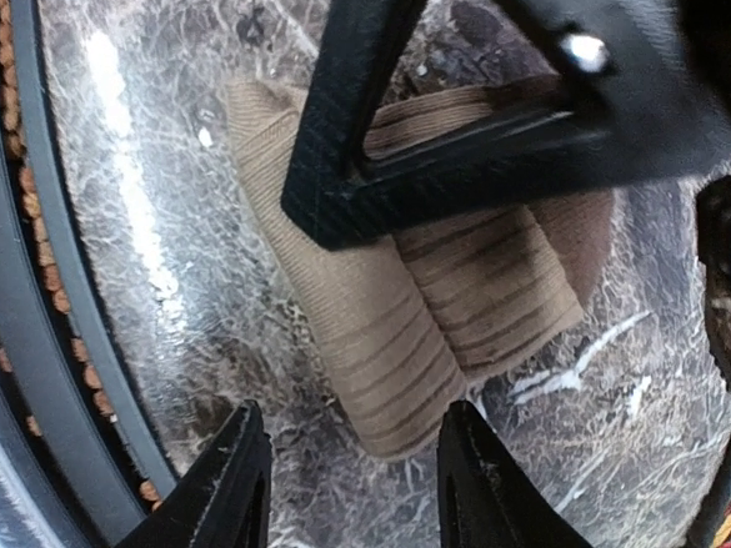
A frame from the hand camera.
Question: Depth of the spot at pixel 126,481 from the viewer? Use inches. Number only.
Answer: 4.3

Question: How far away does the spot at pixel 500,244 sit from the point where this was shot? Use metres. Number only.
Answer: 0.107

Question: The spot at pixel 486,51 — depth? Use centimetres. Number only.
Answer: 11.7

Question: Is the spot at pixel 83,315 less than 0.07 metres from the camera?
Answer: No.

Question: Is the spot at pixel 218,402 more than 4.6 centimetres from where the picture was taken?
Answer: Yes.

